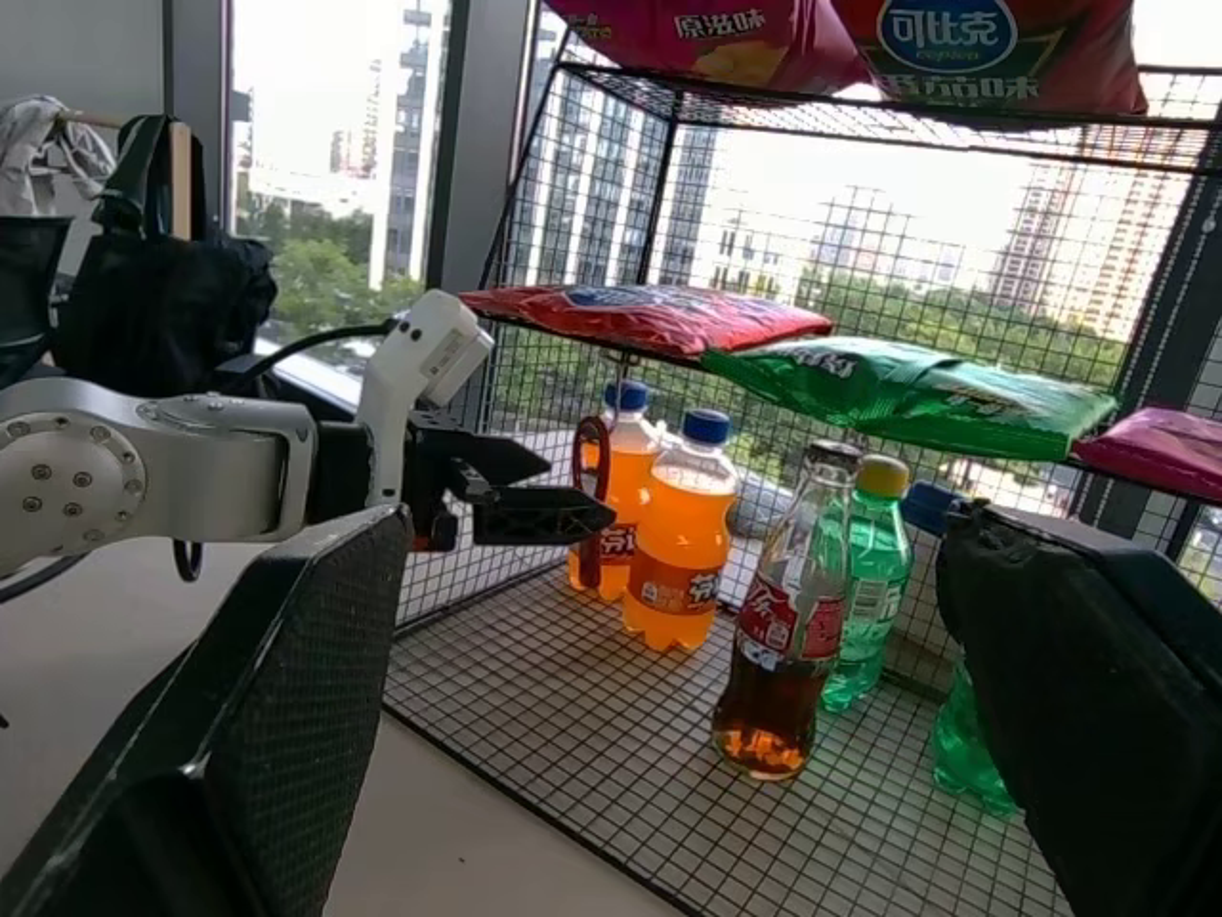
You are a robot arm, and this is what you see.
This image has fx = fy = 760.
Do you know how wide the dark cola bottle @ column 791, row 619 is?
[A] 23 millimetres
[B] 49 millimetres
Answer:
[B] 49 millimetres
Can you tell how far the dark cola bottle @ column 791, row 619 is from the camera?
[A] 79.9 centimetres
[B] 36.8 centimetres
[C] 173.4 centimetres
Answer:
[B] 36.8 centimetres
